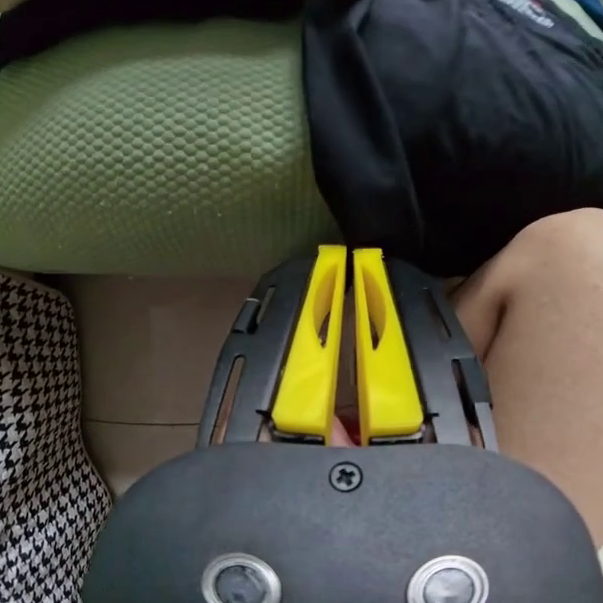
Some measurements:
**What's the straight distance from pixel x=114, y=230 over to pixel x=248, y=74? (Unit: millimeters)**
approx. 137 millimetres

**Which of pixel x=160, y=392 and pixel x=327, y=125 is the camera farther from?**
pixel x=160, y=392

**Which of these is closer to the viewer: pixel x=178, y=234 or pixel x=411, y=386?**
pixel x=411, y=386

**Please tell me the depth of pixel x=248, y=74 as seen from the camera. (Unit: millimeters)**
approx. 143 millimetres

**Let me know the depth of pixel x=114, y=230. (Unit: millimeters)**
approx. 171 millimetres

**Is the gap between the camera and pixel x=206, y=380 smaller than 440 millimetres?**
no

